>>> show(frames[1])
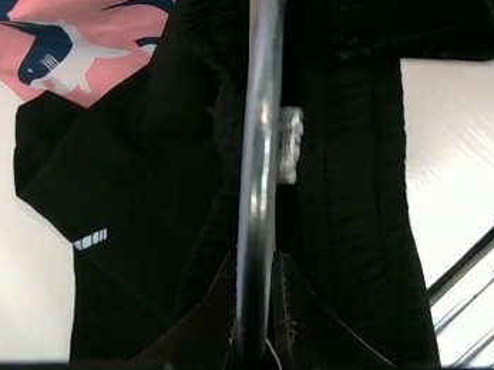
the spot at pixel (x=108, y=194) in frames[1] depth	44.7cm
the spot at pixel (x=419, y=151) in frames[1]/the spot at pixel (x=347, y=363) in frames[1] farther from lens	the spot at pixel (x=419, y=151) in frames[1]
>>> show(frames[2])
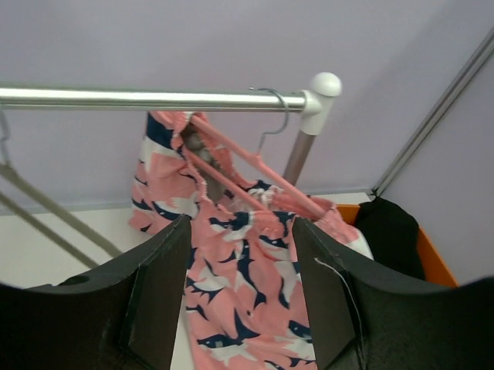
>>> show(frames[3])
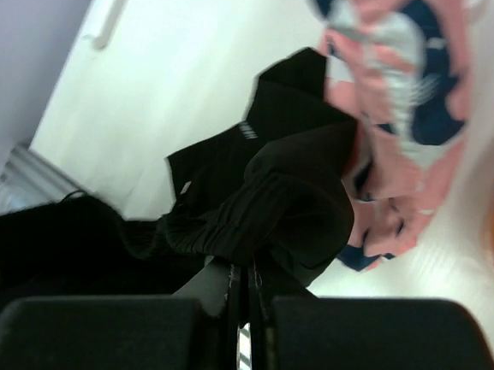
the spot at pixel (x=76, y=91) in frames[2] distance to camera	22.6cm
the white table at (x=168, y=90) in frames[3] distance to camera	52.7cm
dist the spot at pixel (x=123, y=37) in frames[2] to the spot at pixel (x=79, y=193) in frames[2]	39.3cm
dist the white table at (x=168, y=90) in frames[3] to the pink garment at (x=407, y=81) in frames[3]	43.9cm
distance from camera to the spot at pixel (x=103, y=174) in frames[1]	44.4cm
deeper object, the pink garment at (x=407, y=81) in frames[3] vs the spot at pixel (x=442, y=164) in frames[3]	the spot at pixel (x=442, y=164) in frames[3]
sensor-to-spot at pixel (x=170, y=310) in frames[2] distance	11.0cm
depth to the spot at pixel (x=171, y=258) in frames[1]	44.2cm
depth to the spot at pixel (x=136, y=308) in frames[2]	7.6cm
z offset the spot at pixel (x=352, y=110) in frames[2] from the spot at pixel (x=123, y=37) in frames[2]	26.4cm
